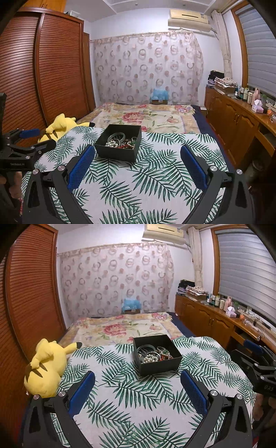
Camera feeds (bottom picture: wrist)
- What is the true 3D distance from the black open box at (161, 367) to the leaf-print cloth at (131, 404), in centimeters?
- About 13.5 centimeters.
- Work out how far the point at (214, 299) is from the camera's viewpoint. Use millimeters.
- About 1381 millimeters.
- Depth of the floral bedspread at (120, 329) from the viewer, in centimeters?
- About 117.0 centimeters.
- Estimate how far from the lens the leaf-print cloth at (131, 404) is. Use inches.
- About 9.0 inches.
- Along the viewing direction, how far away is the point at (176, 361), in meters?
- About 0.294 meters.
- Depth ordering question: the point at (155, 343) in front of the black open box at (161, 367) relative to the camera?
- No.
